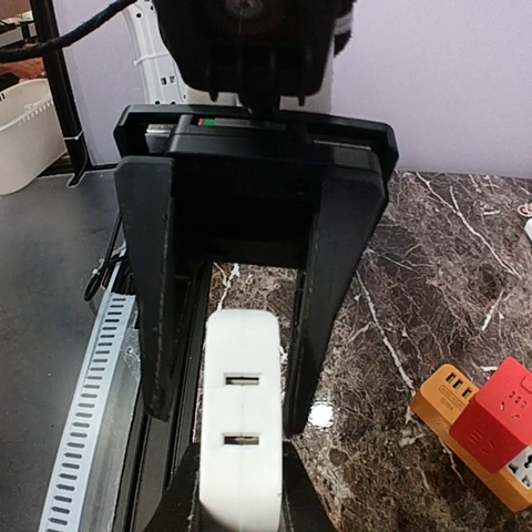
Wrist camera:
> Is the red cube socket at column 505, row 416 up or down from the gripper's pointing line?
down
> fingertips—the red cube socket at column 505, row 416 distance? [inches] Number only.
9.1
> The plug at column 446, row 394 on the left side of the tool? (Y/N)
N
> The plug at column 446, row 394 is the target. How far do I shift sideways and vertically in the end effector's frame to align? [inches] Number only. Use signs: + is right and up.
(7.2, -5.5)
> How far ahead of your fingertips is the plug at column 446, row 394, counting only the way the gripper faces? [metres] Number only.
0.153
